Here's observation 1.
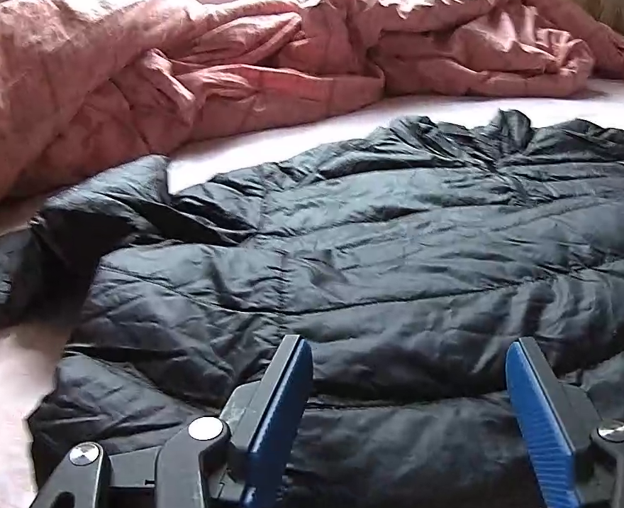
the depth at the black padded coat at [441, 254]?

18.2 cm

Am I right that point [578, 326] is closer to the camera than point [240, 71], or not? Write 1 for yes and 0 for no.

1

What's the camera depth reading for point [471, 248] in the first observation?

18.1 cm

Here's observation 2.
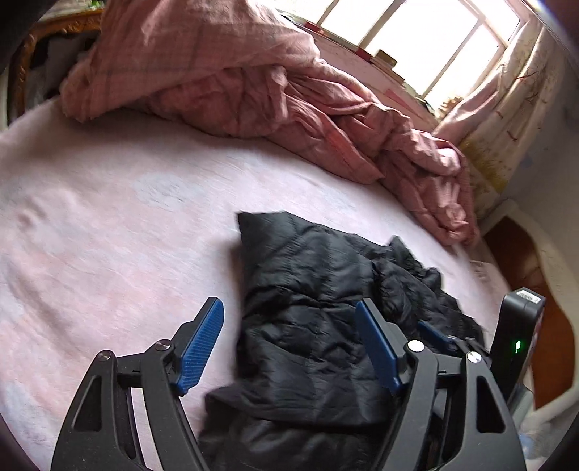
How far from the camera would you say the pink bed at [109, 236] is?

14.9 cm

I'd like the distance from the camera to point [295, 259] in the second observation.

18.3 cm

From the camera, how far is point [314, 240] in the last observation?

20.0 cm

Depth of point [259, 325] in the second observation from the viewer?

15.2 cm

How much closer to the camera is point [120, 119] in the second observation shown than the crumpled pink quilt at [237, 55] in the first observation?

39.7 cm

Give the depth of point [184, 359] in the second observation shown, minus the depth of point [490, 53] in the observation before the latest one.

-59.9 cm

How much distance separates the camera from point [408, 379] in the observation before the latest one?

12.5 cm

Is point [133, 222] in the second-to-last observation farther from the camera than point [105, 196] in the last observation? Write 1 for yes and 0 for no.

1

